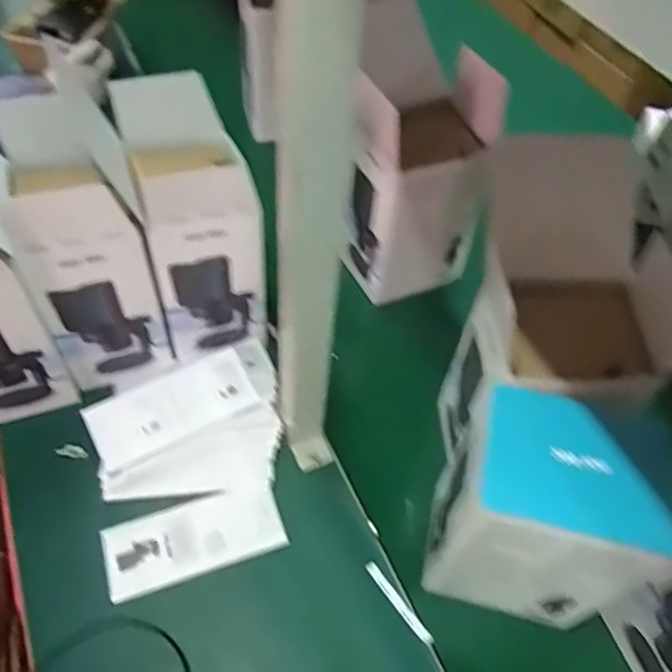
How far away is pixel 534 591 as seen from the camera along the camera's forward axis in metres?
0.55

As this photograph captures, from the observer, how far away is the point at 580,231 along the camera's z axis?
0.72 metres

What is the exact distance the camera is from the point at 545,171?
26.68 inches

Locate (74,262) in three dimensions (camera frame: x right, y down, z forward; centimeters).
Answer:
(-25.1, -7.1, 57.8)

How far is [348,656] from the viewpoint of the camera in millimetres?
578

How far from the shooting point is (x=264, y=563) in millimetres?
628

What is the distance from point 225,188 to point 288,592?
40.7 centimetres

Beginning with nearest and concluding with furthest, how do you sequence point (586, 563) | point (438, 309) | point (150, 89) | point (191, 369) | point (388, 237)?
1. point (586, 563)
2. point (150, 89)
3. point (191, 369)
4. point (388, 237)
5. point (438, 309)

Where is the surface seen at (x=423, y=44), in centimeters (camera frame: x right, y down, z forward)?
(11.5, -38.3, 79.2)

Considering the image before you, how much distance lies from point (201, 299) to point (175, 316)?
38 millimetres

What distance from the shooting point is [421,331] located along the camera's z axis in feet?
2.97

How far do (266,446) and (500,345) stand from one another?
0.30 meters

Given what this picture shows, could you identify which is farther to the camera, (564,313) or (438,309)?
(438,309)

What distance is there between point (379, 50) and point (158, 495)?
616 millimetres

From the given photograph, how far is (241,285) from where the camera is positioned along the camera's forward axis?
2.249ft

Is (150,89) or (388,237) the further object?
(388,237)

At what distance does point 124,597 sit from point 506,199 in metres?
0.59

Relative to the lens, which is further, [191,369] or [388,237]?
[388,237]

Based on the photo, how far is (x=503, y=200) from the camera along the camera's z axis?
0.71 m

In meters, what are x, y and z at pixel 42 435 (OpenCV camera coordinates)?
(-0.338, 0.115, 0.694)

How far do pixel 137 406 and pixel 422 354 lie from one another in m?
0.43

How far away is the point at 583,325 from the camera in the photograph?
1.826 ft

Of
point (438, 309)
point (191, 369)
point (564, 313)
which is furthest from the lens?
point (438, 309)
